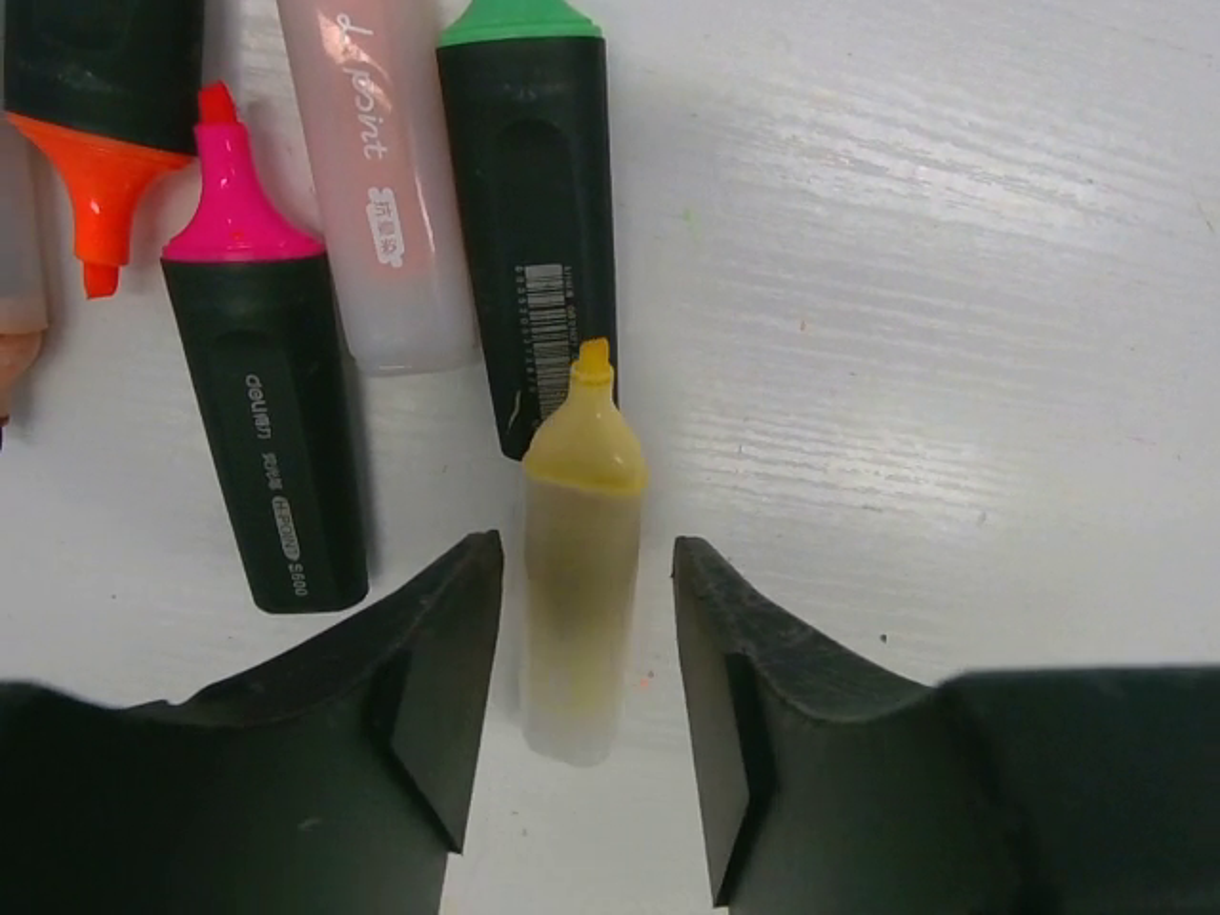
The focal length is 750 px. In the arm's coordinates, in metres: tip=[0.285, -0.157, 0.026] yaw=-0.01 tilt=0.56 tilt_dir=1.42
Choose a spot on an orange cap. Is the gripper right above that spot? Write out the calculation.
Orange cap: at (107, 172)
Spot straight below the gripper: (586, 549)
Error right in the picture ≈ -0.077 m
Error up in the picture ≈ 0.070 m
Picture right, in the arm's axes = (cos(yaw), sin(yaw)) = (cos(-0.01), sin(-0.01)) = (1.000, -0.010)
Picture up, in the arm's axes = (-sin(yaw), cos(yaw)) = (0.010, 1.000)
Move = error right × picture right + error up × picture up = -0.077 × (1.000, -0.010) + 0.070 × (0.010, 1.000) = (-0.076, 0.071) m
Target = tip + move = (0.285, -0.157) + (-0.076, 0.071) = (0.209, -0.086) m
Length of the move = √((-0.076)² + 0.071²) = 0.104 m
Lined up (within 0.02 m)? 0.104 ≥ 0.02, so no
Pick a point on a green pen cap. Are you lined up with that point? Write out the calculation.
Green pen cap: at (467, 29)
Spot straight below the gripper: (586, 549)
Error right in the picture ≈ -0.017 m
Error up in the picture ≈ 0.091 m
Picture right, in the arm's axes = (cos(yaw), sin(yaw)) = (cos(-0.01), sin(-0.01)) = (1.000, -0.010)
Picture up, in the arm's axes = (-sin(yaw), cos(yaw)) = (0.010, 1.000)
Move = error right × picture right + error up × picture up = -0.017 × (1.000, -0.010) + 0.091 × (0.010, 1.000) = (-0.016, 0.091) m
Target = tip + move = (0.285, -0.157) + (-0.016, 0.091) = (0.269, -0.066) m
Length of the move = √((-0.016)² + 0.091²) = 0.092 m
Lined up (within 0.02 m)? 0.092 ≥ 0.02, so no
